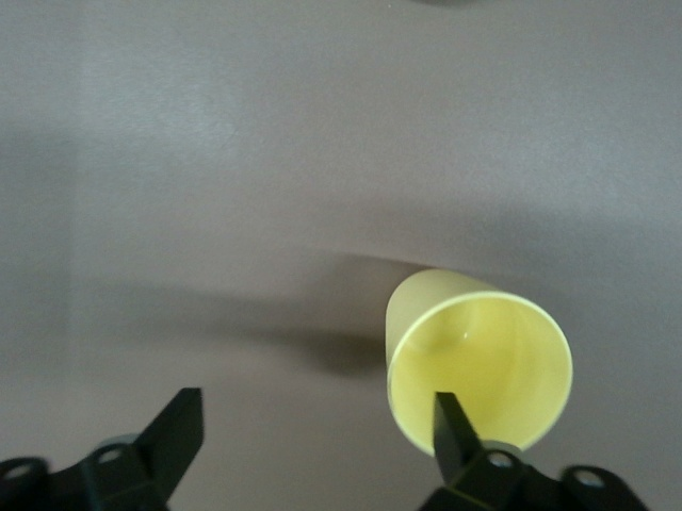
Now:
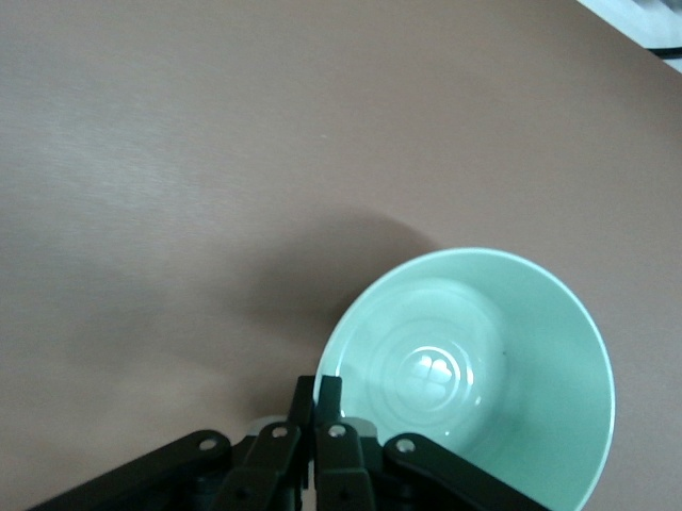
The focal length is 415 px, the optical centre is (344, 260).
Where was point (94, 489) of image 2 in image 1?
on the gripper
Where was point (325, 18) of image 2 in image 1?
out of view
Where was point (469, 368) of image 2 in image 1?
out of view
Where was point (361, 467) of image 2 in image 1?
on the gripper
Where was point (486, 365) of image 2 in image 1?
out of view
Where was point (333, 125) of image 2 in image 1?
out of view
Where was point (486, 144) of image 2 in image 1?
out of view
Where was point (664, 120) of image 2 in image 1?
out of view
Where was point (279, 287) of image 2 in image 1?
out of view
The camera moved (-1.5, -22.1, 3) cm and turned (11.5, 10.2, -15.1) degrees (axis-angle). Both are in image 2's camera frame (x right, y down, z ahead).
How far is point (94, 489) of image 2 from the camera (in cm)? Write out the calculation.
Match in image 1: it moves with the camera, so can't triangulate
Depth ≈ 9.2 cm
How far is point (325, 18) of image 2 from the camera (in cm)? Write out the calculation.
Match in image 1: out of view, so can't triangulate
Depth ≈ 19.0 cm
